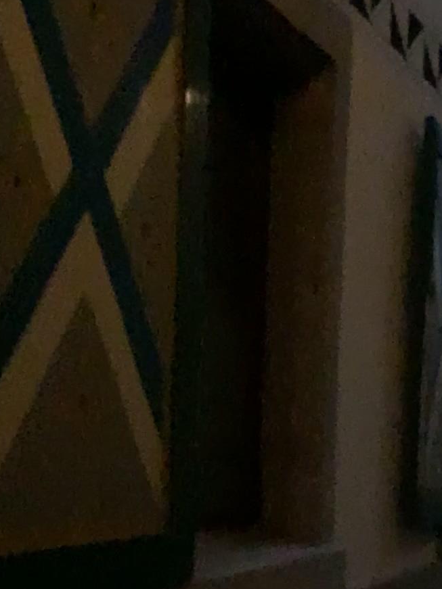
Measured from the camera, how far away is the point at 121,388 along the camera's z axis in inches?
87.1

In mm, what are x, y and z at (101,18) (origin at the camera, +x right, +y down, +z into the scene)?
(-238, -544, 2188)

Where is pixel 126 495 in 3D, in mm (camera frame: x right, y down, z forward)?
(-194, 415, 2218)

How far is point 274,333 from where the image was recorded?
347 centimetres

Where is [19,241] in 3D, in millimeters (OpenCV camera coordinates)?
(-353, -93, 1904)

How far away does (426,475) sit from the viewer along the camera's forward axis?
433 centimetres

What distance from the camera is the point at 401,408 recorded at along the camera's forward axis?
4.08 meters

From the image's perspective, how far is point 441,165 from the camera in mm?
4529

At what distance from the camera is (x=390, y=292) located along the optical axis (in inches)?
156

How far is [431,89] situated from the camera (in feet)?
14.8

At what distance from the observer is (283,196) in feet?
11.5

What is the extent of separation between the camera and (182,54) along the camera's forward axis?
2.53 metres
